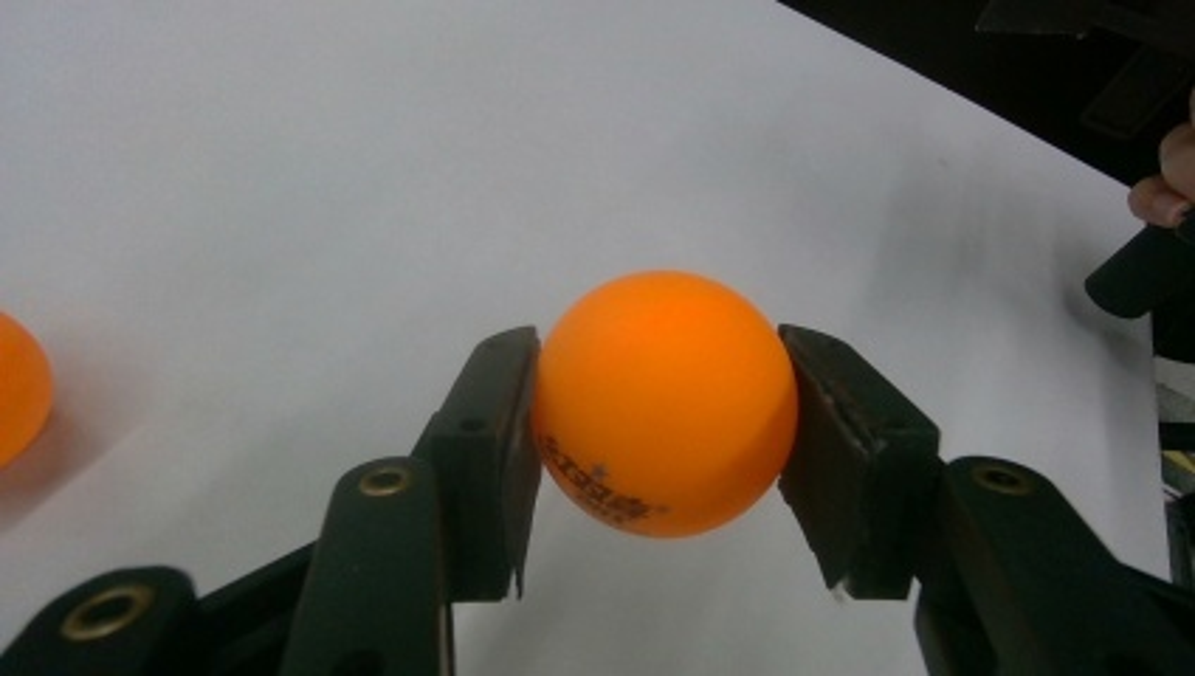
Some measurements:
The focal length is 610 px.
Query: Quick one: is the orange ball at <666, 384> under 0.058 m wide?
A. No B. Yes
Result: B
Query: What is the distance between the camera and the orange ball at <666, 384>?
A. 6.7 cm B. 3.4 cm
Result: A
